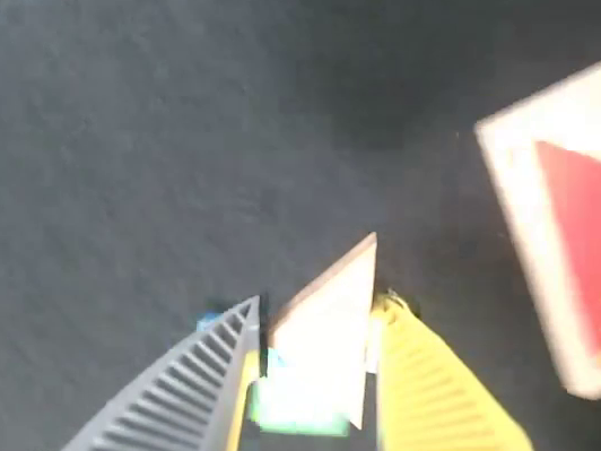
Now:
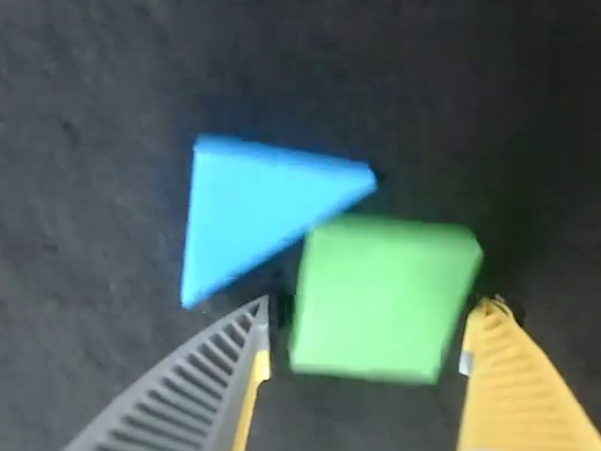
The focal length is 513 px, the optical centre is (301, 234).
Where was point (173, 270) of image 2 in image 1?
hidden
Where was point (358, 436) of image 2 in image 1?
out of view
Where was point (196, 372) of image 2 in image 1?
on the gripper
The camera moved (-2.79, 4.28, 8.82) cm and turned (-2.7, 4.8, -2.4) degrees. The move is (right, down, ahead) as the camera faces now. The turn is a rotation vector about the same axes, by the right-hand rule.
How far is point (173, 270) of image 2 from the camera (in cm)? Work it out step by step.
Same point in image 1: hidden, so can't triangulate
Estimated depth ≈ 10.8 cm
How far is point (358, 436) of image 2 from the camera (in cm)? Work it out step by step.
Same point in image 1: out of view, so can't triangulate
Estimated depth ≈ 13.4 cm
